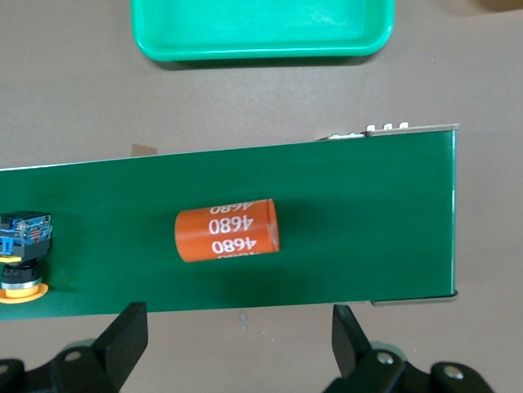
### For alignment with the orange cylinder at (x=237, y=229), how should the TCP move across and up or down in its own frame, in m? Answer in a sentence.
Aligning the claw with the orange cylinder at (x=237, y=229) in the tool frame takes 0.008 metres left and 0.027 metres up.

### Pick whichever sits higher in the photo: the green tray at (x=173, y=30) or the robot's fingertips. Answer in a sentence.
In the photo, the green tray at (x=173, y=30) appears higher than the robot's fingertips.

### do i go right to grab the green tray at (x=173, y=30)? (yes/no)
No.

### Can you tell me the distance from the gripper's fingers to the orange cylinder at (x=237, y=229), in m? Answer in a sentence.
The distance from the fingertips to the orange cylinder at (x=237, y=229) is 0.085 metres.

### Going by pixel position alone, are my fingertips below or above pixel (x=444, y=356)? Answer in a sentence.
The fingertips appear above pixel (x=444, y=356) in the picture.

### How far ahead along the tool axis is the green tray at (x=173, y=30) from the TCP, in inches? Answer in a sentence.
Along the tool axis, the green tray at (x=173, y=30) sits beyond the tool tip by 7.6 inches.

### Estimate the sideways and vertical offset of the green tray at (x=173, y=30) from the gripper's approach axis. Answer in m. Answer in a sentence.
The in-plane displacement from the gripper axis to the green tray at (x=173, y=30) amounts to 0.082 metres left and 0.215 metres up.

